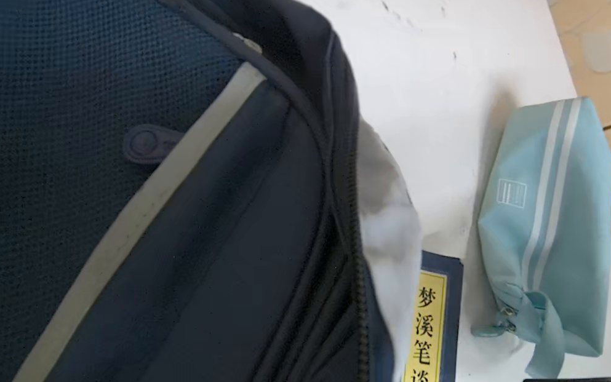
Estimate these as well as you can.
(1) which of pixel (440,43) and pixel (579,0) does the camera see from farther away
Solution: pixel (579,0)
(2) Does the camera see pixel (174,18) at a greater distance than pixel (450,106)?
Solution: no
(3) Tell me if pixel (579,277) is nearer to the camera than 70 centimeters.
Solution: yes
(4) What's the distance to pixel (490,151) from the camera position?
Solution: 40.2 centimeters
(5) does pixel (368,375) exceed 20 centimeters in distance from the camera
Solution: no
